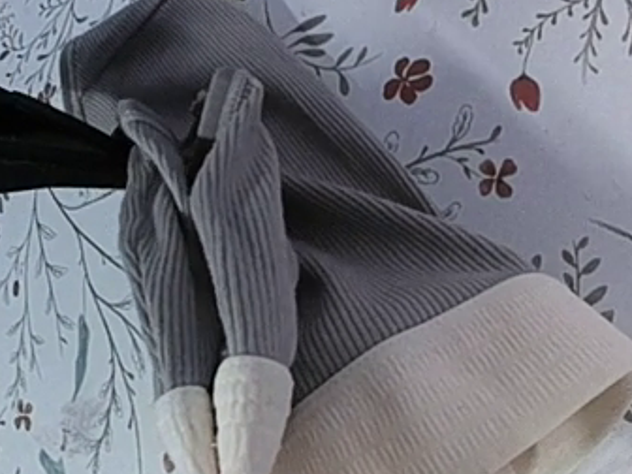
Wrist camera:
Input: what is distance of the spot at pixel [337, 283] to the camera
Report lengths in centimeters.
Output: 13.9 cm
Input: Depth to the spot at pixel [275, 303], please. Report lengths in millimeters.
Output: 104 mm
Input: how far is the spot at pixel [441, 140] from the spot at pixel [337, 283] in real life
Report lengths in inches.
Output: 2.7 in
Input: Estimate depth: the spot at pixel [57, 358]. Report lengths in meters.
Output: 0.250 m
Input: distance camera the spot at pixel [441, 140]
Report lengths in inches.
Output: 7.3 in
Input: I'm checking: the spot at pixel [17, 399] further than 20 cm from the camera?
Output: yes
